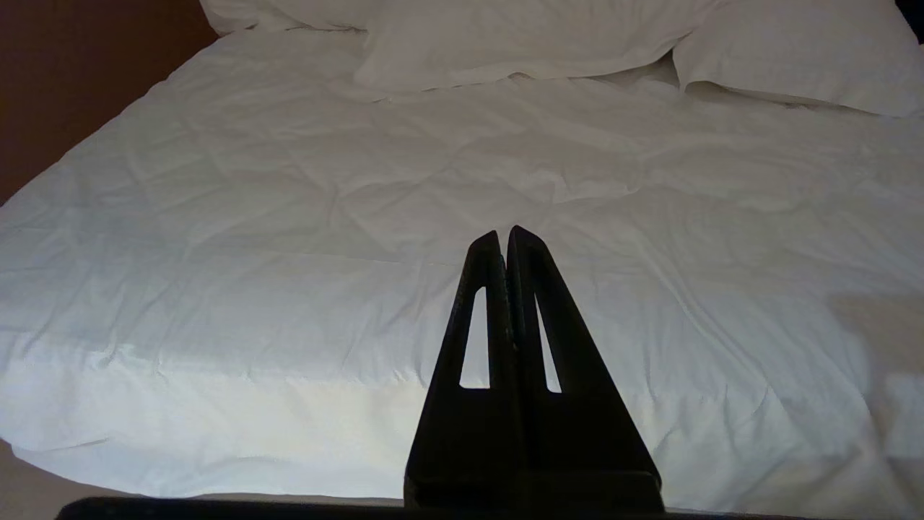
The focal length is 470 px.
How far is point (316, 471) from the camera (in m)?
0.58
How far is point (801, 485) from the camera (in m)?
0.48
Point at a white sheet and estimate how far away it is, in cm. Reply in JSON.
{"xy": [235, 240], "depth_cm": 60.7}
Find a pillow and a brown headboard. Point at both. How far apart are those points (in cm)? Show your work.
Pillow: at (444, 42), depth ≈ 90.7 cm
Brown headboard: at (88, 51), depth ≈ 157.0 cm
Gap across the image ≈ 126.0 cm
Depth gap = 157.0 - 90.7 = 66.3 cm
Total distance = sqrt(gap across the image^2 + depth gap^2) = sqrt(126.0^2 + 66.3^2) = 142.4 cm
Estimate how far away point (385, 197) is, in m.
0.66
